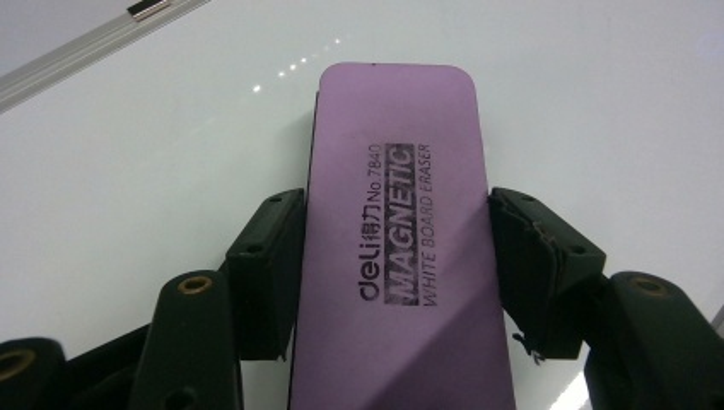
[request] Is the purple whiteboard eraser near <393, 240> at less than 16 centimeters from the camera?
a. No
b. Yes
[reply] b.
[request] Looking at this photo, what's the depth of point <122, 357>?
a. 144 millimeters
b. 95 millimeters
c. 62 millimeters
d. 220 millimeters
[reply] c.
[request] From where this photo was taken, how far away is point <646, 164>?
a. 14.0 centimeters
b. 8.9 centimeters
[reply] a.
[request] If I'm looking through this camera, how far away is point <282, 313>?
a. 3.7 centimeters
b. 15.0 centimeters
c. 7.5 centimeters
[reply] c.
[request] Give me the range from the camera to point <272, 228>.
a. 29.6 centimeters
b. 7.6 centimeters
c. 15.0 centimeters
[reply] b.
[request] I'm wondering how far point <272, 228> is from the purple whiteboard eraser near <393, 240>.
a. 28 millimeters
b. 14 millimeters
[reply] a.
